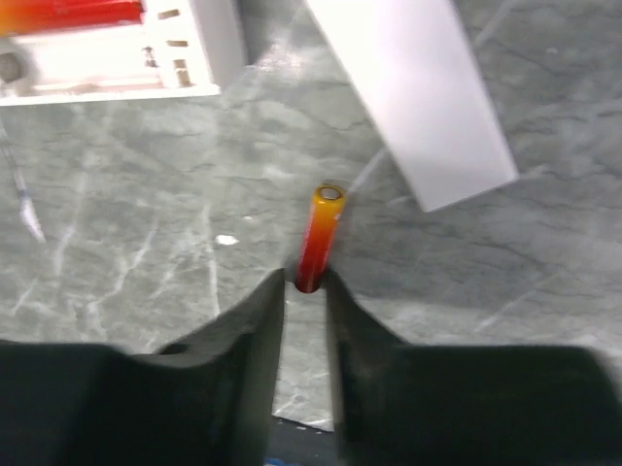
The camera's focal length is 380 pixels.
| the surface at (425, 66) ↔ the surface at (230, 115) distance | 2.2 in |
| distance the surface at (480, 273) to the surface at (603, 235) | 1.5 in |
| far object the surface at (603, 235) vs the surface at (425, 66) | the surface at (603, 235) |
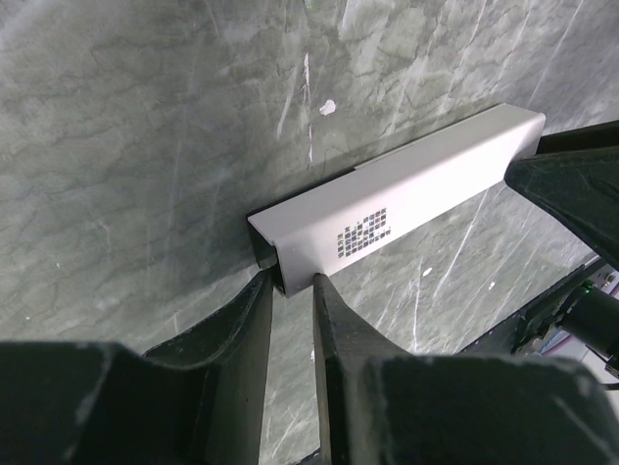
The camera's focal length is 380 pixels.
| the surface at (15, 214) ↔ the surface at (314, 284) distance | 3.5 in |
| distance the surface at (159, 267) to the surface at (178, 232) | 0.6 in |
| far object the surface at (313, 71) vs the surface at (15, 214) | the surface at (313, 71) |
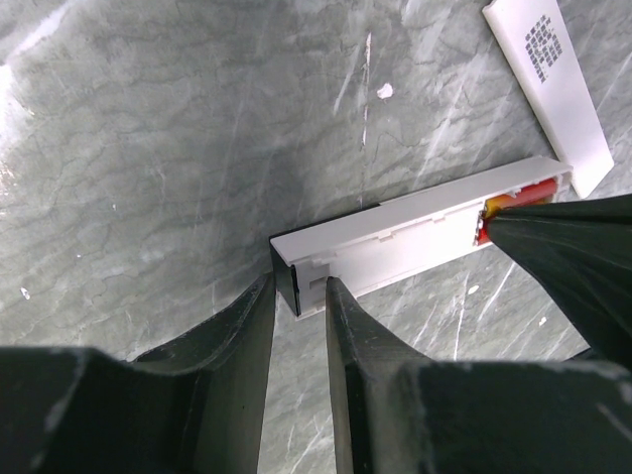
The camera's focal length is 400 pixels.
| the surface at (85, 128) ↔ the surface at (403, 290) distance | 6.3 in |
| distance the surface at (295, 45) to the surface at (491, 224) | 4.4 in |
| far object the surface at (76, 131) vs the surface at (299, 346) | the surface at (299, 346) |
